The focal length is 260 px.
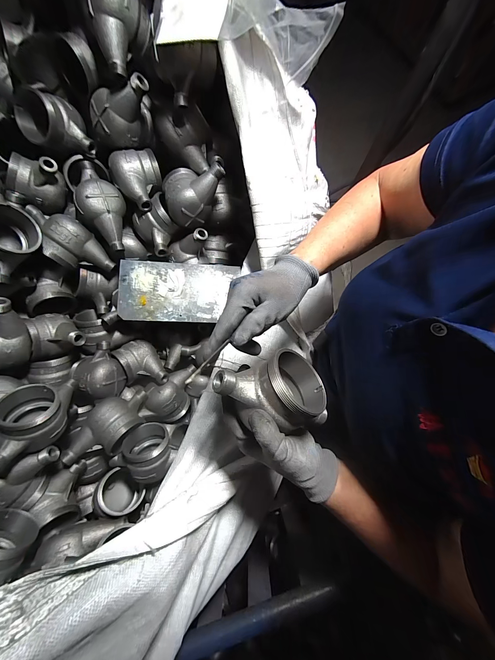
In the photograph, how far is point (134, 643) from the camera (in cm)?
26.9

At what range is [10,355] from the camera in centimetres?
42.4

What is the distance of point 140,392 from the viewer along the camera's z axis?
0.521m

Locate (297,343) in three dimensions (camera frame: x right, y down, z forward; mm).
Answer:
(106, 28, 541)

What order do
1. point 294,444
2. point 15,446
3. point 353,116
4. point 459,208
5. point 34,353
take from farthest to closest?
point 353,116, point 34,353, point 15,446, point 294,444, point 459,208

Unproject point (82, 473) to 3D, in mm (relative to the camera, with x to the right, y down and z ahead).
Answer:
(-300, 261, 469)

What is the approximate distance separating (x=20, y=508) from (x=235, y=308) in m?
0.472

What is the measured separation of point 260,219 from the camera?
17.54 inches

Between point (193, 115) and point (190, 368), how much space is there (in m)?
0.476

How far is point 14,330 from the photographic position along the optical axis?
1.378 ft

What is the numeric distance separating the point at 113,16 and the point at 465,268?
21.34 inches

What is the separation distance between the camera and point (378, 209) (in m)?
0.327

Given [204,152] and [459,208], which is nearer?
[459,208]

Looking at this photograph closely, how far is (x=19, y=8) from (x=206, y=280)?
610mm

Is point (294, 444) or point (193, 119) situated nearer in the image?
point (294, 444)

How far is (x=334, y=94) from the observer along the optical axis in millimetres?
1145

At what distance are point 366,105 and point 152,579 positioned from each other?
5.776 feet

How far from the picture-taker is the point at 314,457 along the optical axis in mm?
287

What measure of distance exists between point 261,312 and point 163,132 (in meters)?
0.399

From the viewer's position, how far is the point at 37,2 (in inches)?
18.66

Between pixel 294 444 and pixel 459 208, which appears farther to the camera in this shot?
pixel 294 444

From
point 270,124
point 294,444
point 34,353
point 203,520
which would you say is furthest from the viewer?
point 34,353

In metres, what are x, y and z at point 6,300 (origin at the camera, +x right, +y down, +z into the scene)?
(-0.378, -0.047, 0.403)
